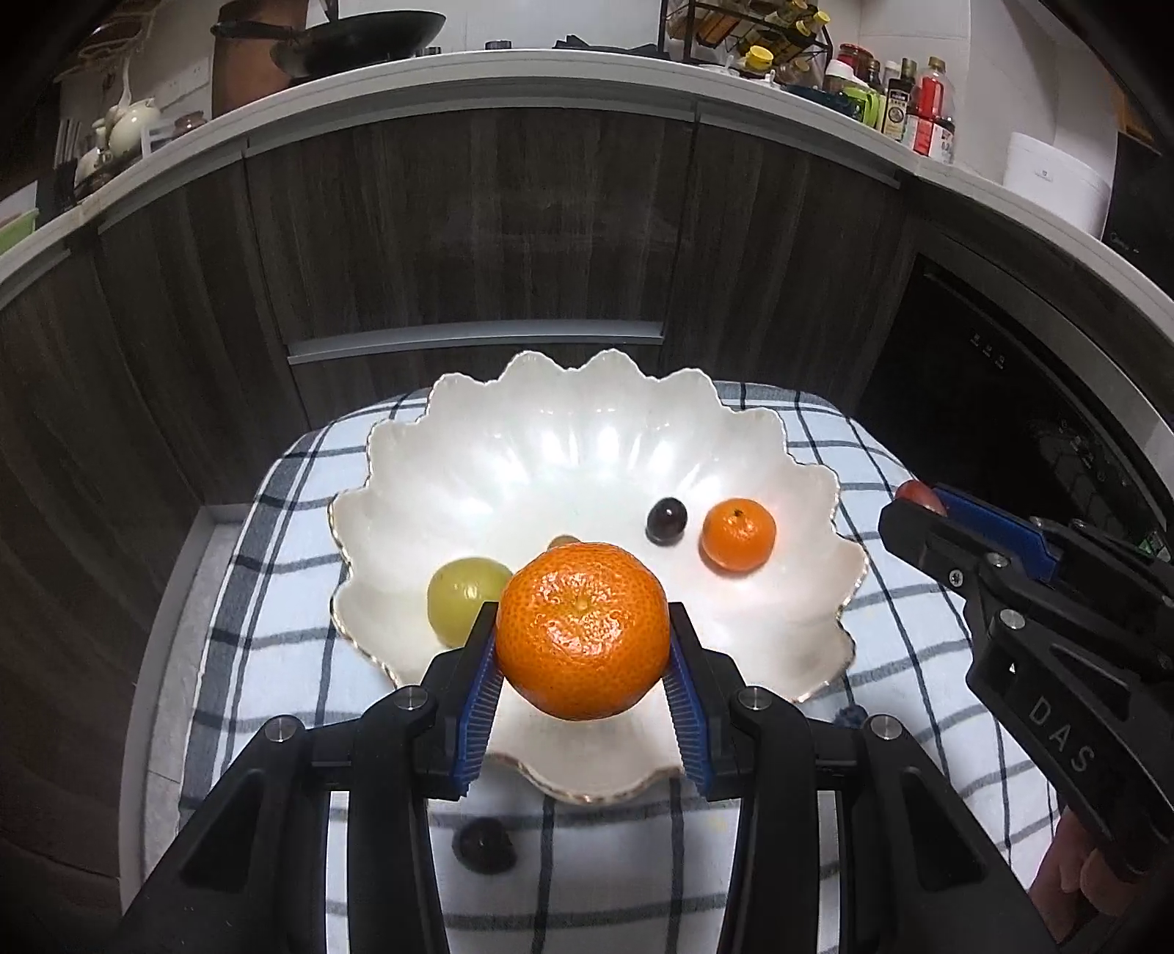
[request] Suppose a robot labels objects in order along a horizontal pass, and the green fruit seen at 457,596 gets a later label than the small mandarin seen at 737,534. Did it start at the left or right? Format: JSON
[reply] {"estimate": "right"}
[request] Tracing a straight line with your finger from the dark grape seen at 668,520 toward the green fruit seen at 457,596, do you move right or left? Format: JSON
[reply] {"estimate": "left"}
